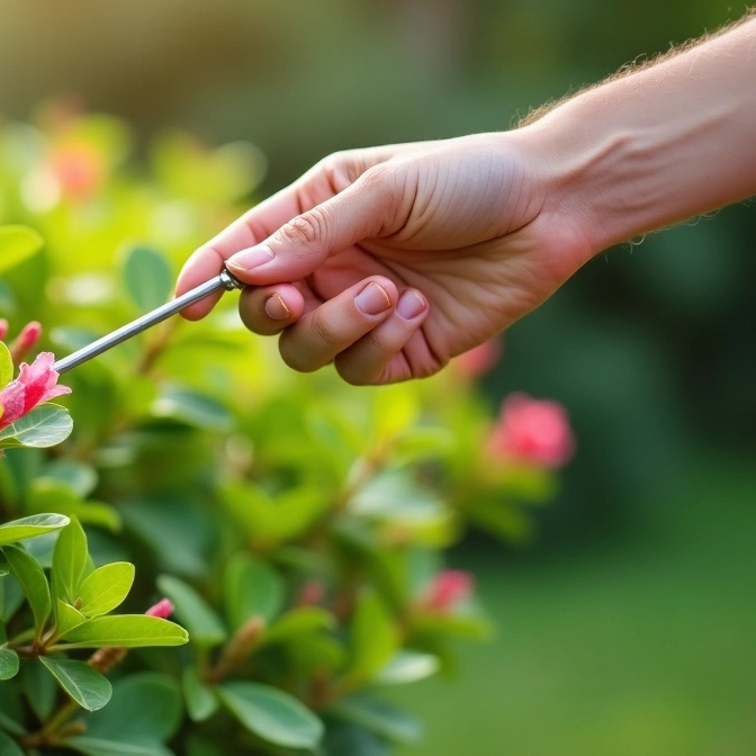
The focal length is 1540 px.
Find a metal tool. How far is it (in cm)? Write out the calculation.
Position in the image: (149, 320)
Opposite edges: (54, 369), (233, 276)
Apparent span = √((233 - 54)² + (369 - 276)²) = 202 px
Real span ≈ 8.6 cm
Distance = focal length × real span / apparent span = 1540 × 8.6 / 202 = 65.6 cm
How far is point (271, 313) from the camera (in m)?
0.718
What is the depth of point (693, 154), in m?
0.804
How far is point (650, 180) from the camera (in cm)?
80.8
